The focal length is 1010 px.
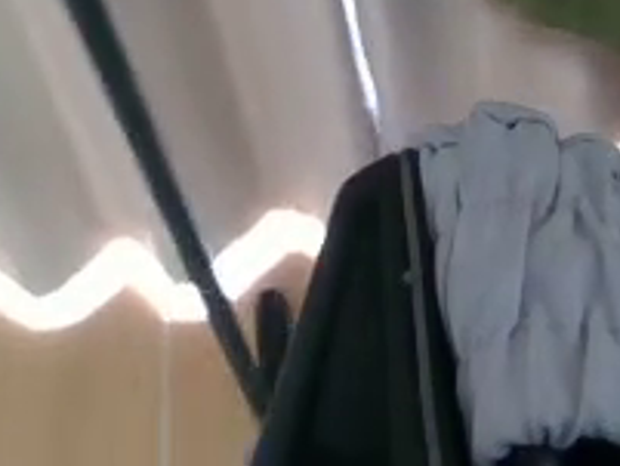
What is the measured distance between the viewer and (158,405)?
1.113 m

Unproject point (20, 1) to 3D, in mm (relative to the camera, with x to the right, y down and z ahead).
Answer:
(-238, -192, 846)

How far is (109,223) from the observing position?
1.103m

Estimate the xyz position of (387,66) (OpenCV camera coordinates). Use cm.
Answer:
(7.2, -15.7, 94.8)

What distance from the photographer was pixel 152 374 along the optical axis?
1136mm

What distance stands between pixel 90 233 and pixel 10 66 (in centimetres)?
26.1

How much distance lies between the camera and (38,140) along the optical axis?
988mm

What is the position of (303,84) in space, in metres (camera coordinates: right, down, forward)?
(-0.006, -0.140, 0.951)

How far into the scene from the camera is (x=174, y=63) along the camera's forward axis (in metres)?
0.925

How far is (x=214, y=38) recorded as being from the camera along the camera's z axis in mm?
901

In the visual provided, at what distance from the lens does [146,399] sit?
1.121 m

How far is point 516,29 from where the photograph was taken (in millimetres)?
941

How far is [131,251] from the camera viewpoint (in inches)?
44.88
